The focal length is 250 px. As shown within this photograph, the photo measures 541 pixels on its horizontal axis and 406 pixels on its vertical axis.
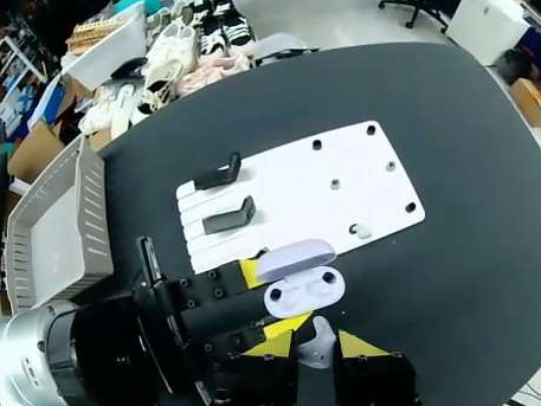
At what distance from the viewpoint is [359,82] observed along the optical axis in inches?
14.40

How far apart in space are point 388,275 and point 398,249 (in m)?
0.035

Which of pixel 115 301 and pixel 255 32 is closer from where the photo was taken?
pixel 115 301

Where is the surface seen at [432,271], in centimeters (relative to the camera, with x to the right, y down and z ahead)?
(20.2, 8.3, 25.7)

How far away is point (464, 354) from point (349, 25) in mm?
2145

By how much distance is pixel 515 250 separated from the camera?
23.9 centimetres

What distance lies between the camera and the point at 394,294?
25.7 cm

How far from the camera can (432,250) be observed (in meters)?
0.265

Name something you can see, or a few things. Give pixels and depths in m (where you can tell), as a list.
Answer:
- open case [302,291]: 0.141 m
- white plate [323,173]: 0.310 m
- small pale earbud [315,350]

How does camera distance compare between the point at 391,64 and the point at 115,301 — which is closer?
the point at 115,301

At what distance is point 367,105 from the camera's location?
0.347 m

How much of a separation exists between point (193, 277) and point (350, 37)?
6.428ft

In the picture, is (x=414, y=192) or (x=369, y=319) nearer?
(x=369, y=319)

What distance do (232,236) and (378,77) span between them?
350mm

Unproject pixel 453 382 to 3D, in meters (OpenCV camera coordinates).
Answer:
(0.237, 0.238, 0.199)

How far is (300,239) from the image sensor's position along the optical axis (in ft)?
0.944

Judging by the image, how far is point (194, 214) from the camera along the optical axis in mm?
319

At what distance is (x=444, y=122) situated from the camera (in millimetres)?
322
